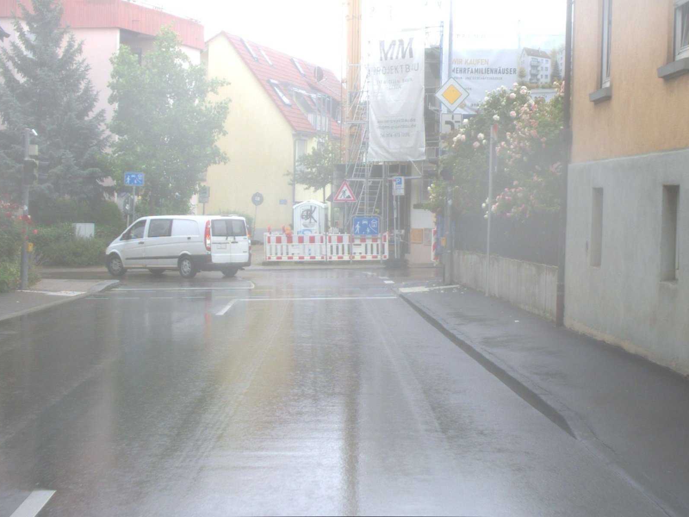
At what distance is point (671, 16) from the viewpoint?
14.6 metres

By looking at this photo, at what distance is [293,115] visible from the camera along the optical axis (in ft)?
251

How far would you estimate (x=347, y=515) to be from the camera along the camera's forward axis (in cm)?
786

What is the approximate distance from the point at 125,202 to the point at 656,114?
47.7m

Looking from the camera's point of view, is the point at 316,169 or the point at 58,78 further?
the point at 316,169

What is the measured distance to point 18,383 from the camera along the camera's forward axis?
106 ft

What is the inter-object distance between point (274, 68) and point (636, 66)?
62.9m

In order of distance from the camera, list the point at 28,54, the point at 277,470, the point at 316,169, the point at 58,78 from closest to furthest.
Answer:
the point at 277,470, the point at 58,78, the point at 28,54, the point at 316,169

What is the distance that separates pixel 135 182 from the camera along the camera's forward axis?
54.0 meters

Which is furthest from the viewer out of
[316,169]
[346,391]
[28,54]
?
[316,169]

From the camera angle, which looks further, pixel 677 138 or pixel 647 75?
pixel 647 75

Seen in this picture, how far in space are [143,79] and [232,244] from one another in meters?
14.2

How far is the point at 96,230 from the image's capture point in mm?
53566

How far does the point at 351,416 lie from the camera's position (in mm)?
50909

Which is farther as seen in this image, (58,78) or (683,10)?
(58,78)

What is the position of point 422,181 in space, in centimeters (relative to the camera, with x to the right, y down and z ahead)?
(273, -268, 5164)

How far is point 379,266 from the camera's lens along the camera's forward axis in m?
51.0

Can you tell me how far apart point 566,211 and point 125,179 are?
1742 inches

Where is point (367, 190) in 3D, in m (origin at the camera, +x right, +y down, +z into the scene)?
(0.79, -2.34, 51.04)

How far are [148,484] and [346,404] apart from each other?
4237 cm

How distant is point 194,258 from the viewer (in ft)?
144

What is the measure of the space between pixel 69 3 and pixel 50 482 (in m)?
48.7

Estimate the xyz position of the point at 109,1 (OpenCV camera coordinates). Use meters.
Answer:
(-10.01, -10.89, 62.89)
